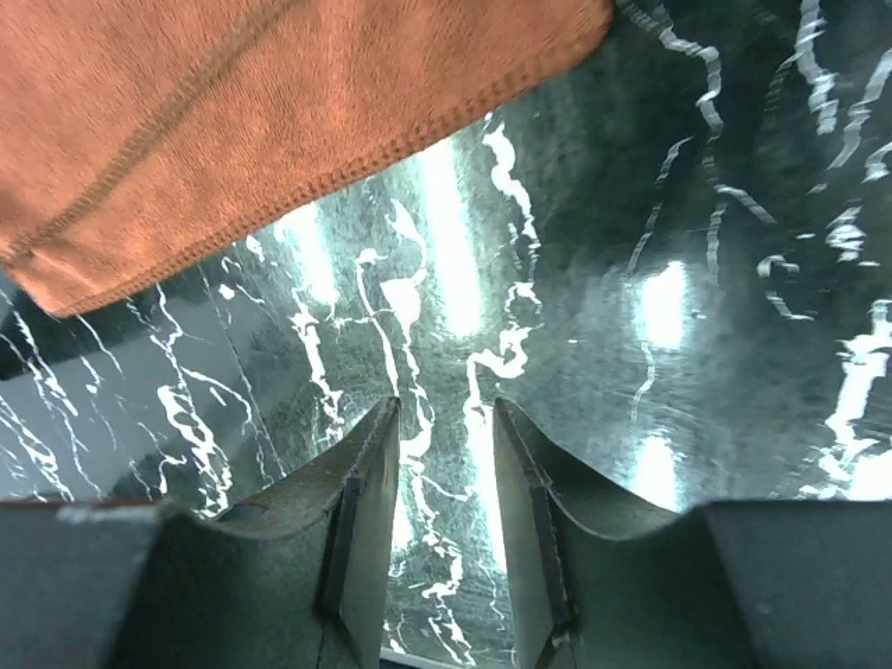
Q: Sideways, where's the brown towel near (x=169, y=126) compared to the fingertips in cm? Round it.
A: 9 left
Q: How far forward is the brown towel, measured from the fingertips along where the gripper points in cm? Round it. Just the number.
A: 9
